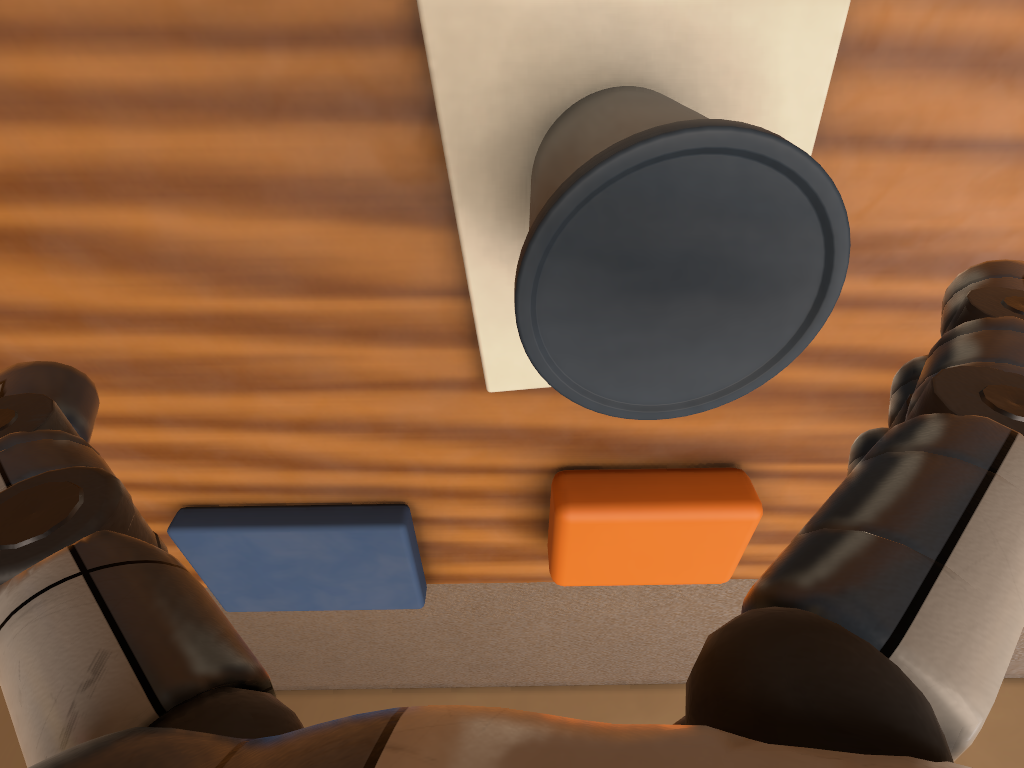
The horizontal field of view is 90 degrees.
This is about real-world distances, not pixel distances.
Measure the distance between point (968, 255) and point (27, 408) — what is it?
1.391 feet

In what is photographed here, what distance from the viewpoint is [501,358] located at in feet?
1.070

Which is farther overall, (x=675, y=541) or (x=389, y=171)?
(x=675, y=541)

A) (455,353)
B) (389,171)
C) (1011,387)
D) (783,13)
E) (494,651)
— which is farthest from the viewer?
(494,651)

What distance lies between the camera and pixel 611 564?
16.45 inches

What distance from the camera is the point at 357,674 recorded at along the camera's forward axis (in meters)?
2.469

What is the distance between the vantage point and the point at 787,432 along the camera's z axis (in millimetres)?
394

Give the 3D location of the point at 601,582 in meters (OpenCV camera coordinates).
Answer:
(0.076, 0.170, 0.436)

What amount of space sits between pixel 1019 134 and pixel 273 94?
372 mm

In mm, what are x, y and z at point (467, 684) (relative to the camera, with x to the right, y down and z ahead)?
(-224, 1511, 2564)

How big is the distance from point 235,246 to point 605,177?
240 millimetres

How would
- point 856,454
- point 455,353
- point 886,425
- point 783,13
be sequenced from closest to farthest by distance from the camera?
1. point 856,454
2. point 783,13
3. point 455,353
4. point 886,425

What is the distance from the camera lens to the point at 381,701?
8.322 ft

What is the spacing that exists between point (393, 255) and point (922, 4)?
0.276m

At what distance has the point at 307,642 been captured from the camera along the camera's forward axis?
2244 mm

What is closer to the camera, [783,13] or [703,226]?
[703,226]

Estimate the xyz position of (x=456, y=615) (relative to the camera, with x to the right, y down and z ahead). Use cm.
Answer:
(-22.9, 95.6, 210.5)

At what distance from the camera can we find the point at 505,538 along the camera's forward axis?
1.572 feet

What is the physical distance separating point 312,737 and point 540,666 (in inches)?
108.08

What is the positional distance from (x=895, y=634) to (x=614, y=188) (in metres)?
0.126

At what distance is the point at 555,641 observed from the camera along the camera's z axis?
2269mm

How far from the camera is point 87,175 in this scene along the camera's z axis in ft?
0.872
